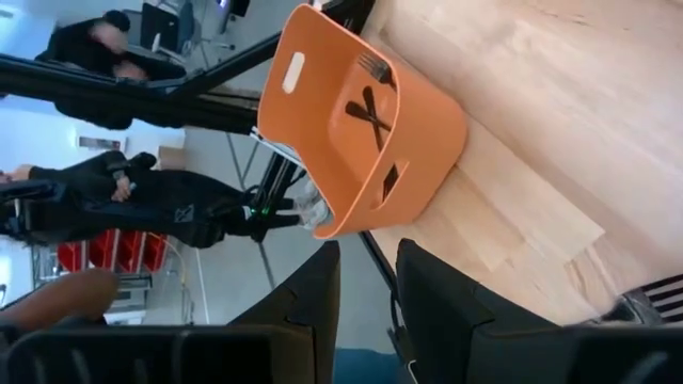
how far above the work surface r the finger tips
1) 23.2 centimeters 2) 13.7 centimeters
1

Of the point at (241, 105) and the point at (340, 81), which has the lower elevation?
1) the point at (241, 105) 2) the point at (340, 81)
2

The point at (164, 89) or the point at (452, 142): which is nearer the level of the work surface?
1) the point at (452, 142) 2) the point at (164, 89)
1

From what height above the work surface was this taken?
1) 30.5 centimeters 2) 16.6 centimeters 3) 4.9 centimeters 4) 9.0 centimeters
1

